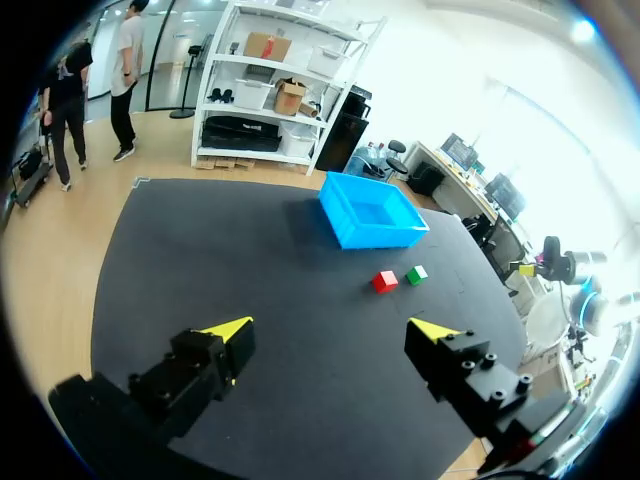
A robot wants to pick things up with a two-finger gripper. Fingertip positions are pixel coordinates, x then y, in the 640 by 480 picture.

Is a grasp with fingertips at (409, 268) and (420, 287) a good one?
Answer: Yes

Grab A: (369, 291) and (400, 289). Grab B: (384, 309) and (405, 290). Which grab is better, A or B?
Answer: A

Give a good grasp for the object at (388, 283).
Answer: [[373, 270], [390, 298]]

